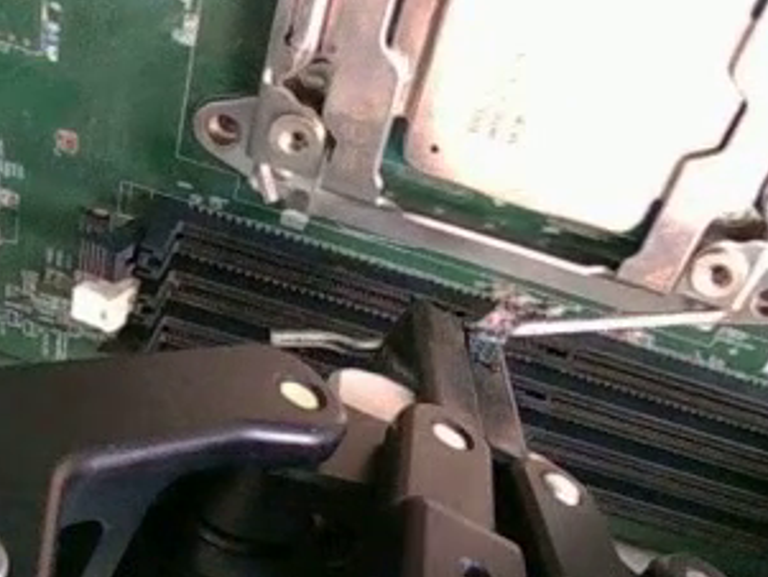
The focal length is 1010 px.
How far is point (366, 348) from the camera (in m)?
0.180
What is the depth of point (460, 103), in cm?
14.5
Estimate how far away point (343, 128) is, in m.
0.151
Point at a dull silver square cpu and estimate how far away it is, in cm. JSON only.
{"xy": [580, 52], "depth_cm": 13.7}
